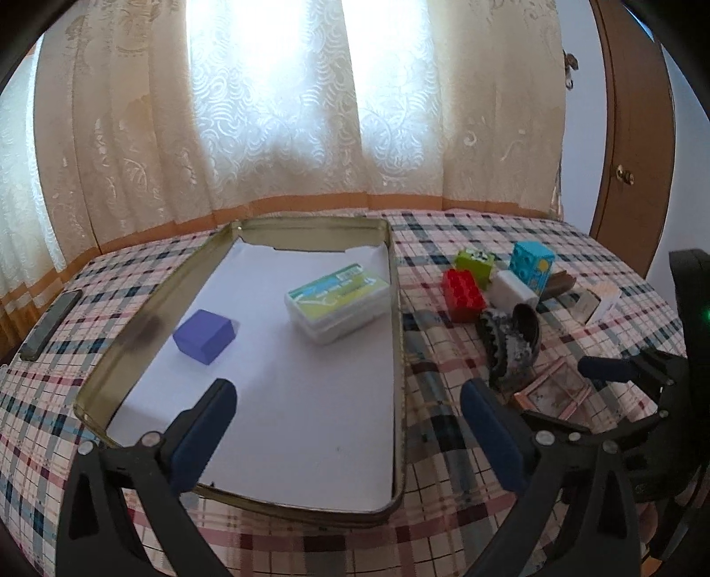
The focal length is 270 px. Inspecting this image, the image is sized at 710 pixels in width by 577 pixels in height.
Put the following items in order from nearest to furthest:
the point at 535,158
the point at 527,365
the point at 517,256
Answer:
the point at 527,365 → the point at 517,256 → the point at 535,158

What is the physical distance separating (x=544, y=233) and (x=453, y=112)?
291mm

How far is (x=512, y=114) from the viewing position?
13.72 inches

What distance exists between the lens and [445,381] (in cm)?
18.1

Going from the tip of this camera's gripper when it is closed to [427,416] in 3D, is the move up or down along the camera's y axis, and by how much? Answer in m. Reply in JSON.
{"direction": "down", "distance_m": 0.036}

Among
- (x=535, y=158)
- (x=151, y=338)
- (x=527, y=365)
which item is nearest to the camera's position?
(x=527, y=365)

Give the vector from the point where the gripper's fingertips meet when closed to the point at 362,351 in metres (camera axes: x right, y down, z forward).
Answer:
(0.012, 0.000, 0.068)

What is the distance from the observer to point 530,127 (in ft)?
1.188

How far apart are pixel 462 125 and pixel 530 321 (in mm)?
402

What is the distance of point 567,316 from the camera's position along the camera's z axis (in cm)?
23.0

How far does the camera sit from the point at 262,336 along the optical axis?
21.3 cm

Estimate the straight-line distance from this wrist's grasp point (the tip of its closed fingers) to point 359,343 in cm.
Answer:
7.5

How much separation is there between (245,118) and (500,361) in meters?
0.484

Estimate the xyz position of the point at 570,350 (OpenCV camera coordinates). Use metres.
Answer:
(0.213, 0.045, 0.191)

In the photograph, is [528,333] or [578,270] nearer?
[528,333]

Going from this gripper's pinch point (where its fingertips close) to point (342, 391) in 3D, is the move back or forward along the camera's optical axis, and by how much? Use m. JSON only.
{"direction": "forward", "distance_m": 0.040}

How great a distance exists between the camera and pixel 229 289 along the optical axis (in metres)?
0.262

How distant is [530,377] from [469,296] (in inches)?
3.69

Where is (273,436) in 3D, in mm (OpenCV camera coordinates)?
(-44, 79, 143)

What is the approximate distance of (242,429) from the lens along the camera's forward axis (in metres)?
0.145

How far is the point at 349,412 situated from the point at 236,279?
19.5cm

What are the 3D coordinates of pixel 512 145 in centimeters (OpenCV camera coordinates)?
(32.6, -31.1, 39.3)

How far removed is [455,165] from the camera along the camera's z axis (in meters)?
0.433

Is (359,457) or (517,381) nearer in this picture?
(359,457)

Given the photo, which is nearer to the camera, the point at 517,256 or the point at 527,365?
the point at 527,365

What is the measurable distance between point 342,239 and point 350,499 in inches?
10.75

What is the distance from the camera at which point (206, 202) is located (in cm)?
41.4
